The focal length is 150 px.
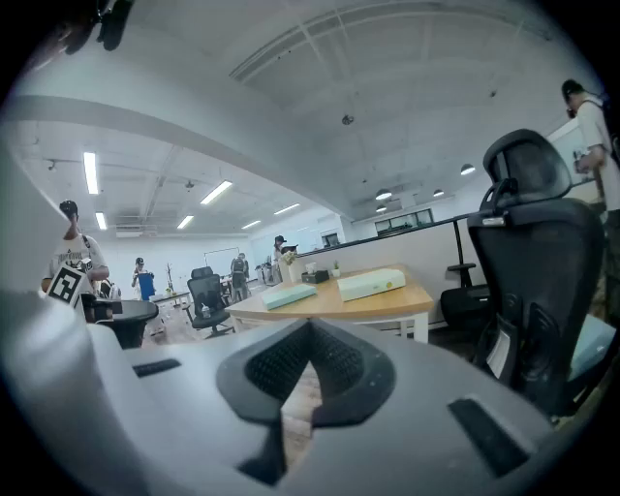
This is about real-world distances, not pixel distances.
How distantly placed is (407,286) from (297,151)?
2.946 m

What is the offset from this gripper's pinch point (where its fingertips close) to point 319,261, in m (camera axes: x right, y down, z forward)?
(0.099, 0.104, 1.334)

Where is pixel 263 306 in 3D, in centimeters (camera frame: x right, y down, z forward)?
(-29.0, 37.9, 84.3)

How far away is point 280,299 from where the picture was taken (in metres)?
0.793

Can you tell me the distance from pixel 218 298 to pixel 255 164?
198.0 centimetres

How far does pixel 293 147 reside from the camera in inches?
96.38

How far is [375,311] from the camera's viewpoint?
19.50 inches

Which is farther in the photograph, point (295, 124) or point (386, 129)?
point (386, 129)

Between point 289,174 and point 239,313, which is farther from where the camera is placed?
point 289,174

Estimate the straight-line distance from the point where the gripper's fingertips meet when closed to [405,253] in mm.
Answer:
1284

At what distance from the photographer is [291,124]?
2426 mm

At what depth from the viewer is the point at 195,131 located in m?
0.825

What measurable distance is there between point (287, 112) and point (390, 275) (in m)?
3.083

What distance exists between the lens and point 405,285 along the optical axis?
0.622 metres

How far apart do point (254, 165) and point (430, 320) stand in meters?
2.442

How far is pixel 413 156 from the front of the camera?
3.867 meters

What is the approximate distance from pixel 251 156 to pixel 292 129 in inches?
69.09

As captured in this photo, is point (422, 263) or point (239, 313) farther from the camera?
point (422, 263)

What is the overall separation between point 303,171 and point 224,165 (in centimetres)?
212.5

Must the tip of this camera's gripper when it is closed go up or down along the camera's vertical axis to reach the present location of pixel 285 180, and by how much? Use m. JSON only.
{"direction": "up", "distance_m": 1.054}

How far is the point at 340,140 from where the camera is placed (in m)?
3.129

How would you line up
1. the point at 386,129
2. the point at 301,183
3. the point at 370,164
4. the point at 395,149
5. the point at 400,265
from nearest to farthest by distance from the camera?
1. the point at 400,265
2. the point at 301,183
3. the point at 386,129
4. the point at 395,149
5. the point at 370,164

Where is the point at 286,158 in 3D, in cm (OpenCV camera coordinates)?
(-38.0, -139.9, 213.7)

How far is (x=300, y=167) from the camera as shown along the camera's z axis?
8.422ft

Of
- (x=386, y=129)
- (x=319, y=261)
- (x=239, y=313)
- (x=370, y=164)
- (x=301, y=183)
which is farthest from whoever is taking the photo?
(x=370, y=164)

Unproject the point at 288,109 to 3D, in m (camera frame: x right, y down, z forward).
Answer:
(-0.391, -2.445, 2.067)

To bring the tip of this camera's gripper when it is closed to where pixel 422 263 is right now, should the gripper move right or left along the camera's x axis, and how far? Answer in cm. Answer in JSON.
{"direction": "right", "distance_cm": 95.2}
